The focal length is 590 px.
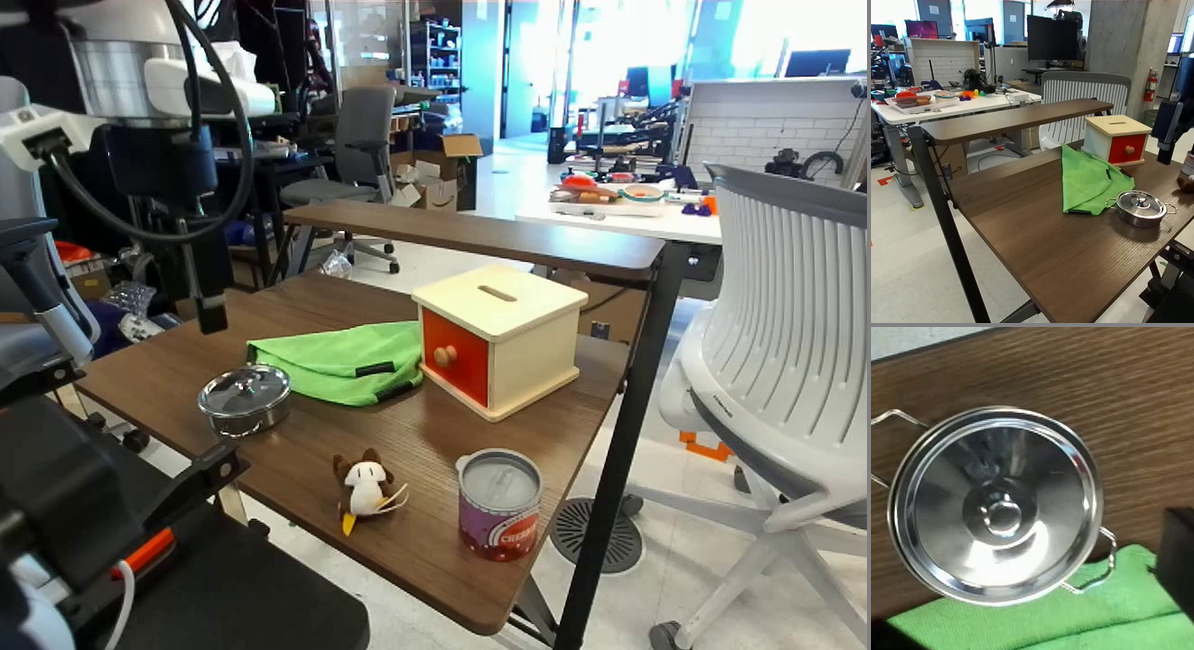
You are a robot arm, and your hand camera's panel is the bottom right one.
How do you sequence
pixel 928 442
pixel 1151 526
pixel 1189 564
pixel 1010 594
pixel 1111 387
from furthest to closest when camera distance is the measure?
pixel 1151 526
pixel 1111 387
pixel 1010 594
pixel 928 442
pixel 1189 564

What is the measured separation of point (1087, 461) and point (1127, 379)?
6.6 cm

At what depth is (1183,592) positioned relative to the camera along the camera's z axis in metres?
0.162

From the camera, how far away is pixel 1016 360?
0.972 ft

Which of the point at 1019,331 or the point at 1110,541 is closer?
the point at 1019,331

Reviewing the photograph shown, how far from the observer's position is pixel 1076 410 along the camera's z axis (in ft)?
1.026

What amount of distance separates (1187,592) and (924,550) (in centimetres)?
14.2

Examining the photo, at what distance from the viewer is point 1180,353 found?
315 mm

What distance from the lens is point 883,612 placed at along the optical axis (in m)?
0.326

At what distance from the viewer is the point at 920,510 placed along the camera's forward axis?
0.267 metres

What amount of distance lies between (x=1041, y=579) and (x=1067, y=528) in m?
0.027

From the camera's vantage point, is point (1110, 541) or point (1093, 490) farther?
point (1110, 541)

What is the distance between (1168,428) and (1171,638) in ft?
0.404

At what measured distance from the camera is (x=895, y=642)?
90 mm

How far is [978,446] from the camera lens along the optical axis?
0.264m

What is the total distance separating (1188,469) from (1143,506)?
30 millimetres

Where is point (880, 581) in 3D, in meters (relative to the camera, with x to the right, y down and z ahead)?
(-0.083, 0.052, 0.319)

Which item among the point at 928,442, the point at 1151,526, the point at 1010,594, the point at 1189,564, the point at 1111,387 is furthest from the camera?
the point at 1151,526

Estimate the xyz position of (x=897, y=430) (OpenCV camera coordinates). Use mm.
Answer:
(-68, -30, 294)

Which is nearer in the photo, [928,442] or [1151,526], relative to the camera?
[928,442]

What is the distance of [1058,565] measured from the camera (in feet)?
0.933

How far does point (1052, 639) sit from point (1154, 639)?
0.191 feet

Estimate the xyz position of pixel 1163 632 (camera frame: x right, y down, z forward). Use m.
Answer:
(0.072, 0.082, 0.363)
